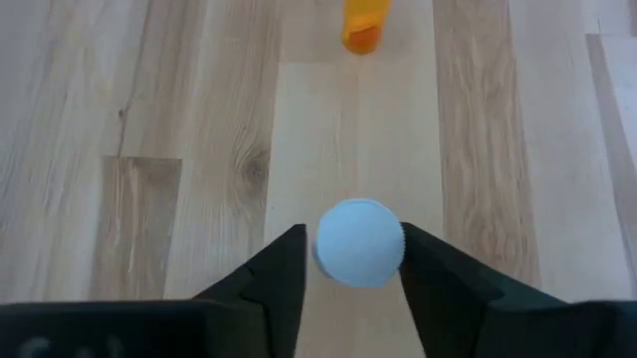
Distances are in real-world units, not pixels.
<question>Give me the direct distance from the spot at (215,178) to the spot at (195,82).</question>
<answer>56 millimetres</answer>
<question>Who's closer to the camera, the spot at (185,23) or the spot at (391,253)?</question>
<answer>the spot at (391,253)</answer>
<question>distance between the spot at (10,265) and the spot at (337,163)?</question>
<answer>159 millimetres</answer>
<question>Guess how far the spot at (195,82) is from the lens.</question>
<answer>173 millimetres</answer>
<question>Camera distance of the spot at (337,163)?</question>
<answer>164 millimetres</answer>
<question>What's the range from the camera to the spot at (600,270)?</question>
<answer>156 millimetres</answer>
